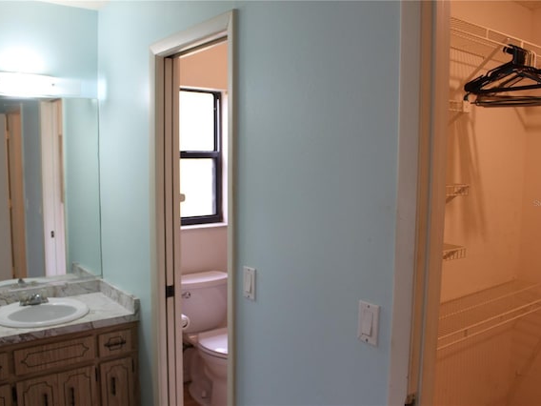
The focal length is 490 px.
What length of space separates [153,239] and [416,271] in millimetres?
1428

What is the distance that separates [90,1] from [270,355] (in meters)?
2.11

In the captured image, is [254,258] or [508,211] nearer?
[254,258]

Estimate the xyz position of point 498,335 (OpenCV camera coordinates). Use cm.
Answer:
(117, 68, 253)

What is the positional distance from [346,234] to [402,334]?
11.7 inches

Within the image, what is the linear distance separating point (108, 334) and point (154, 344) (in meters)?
0.28

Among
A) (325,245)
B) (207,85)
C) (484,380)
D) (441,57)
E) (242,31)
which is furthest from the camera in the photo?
(207,85)

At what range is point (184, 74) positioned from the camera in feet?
10.6

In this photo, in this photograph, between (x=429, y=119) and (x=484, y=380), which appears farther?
(x=484, y=380)

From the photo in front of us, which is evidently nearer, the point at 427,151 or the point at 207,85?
the point at 427,151

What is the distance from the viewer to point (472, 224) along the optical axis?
89.6 inches

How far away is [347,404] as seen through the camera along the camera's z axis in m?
1.38

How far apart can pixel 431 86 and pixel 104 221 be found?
2.16 metres

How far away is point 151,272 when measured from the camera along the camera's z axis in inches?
92.5

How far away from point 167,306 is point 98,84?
1366 millimetres

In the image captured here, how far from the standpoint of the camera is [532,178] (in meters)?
2.56

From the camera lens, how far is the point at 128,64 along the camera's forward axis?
8.17 feet

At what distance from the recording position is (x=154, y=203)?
2281 millimetres

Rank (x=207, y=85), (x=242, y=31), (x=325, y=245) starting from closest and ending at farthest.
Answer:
(x=325, y=245) < (x=242, y=31) < (x=207, y=85)

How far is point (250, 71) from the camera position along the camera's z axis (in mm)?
1664

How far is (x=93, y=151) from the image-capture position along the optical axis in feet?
9.28

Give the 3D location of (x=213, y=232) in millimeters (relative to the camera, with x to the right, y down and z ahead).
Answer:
(-400, 205, 3457)

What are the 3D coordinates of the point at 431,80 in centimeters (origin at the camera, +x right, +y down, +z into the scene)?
(39, -29, 118)
